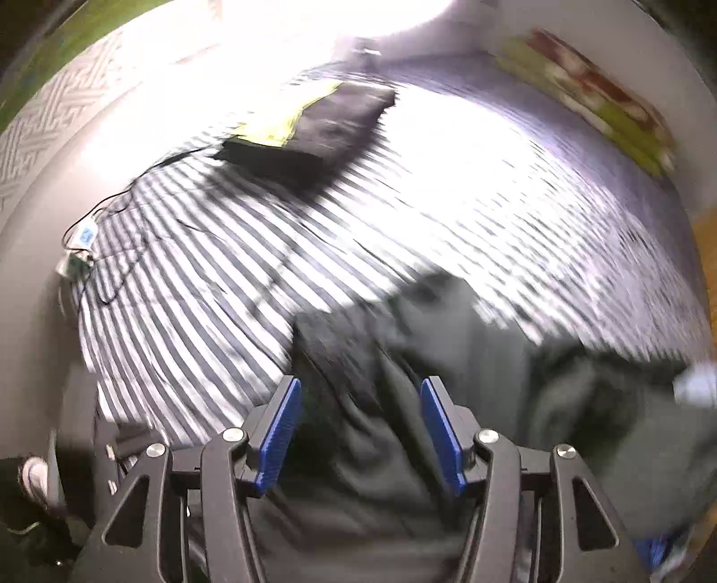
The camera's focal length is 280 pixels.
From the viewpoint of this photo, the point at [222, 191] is 38 cm away.
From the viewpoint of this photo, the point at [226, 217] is 36 cm away.
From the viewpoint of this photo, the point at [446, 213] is 35 cm away.
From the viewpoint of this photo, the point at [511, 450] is 7 cm away.
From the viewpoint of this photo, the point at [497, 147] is 43 cm away.
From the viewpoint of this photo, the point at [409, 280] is 31 cm away.
